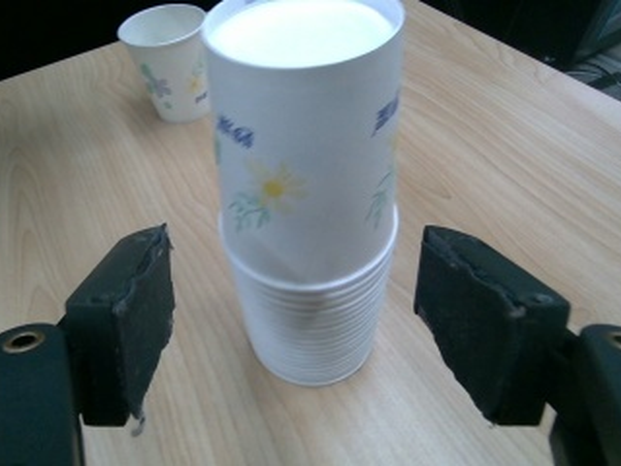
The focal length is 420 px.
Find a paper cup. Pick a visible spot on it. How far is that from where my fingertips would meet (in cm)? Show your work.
Where the fingertips would meet: at (294, 257), depth ~ 11.2 cm
Paper cup: at (305, 107), depth ~ 10.4 cm
Ahead = object depth - fingertip depth = 10.4 - 11.2 = -0.8 cm
Right of the fingertips ~ 0.2 cm
Down from the fingertips ~ -3.7 cm
Total distance = sqrt(ahead**2 + right**2 + down**2) = sqrt((-0.8)**2 + 0.2**2 + (-3.7)**2) = 3.8 cm
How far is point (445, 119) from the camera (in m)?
0.354
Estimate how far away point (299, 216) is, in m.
0.129
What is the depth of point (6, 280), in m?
0.297
